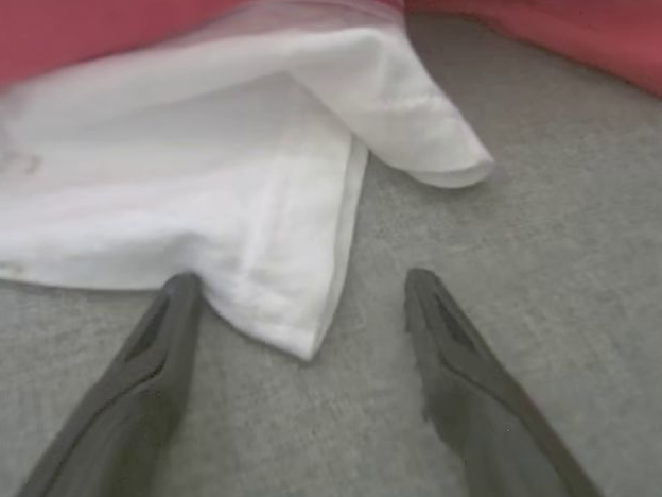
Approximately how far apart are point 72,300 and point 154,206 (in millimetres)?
33

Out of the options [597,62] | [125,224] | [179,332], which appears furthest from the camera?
[597,62]

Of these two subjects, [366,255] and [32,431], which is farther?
[366,255]

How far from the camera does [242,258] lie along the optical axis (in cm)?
13.7

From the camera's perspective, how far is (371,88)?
15.0 cm

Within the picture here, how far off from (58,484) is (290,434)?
55 millimetres

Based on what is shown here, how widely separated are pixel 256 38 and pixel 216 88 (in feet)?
0.058

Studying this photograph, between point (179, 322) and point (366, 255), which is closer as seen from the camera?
point (179, 322)

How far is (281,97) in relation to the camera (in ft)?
0.522

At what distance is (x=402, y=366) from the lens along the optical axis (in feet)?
0.453

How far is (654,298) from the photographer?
12.6 cm

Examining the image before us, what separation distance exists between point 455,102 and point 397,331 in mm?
65

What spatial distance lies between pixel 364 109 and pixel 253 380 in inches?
3.25

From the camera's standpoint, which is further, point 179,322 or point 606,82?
point 606,82

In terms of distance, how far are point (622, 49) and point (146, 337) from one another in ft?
0.497

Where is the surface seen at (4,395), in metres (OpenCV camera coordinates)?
(-0.077, 0.035, 0.117)

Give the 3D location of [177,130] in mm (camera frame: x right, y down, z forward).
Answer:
(-46, -35, 152)

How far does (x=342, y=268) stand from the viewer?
0.479ft

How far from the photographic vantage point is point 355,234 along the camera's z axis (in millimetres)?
157

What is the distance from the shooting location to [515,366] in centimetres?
13.8

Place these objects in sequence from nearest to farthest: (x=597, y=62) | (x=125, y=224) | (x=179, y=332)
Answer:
(x=179, y=332)
(x=125, y=224)
(x=597, y=62)

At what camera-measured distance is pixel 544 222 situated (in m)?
0.132

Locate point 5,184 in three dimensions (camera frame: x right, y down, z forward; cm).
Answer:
(-9.2, -1.8, 14.0)
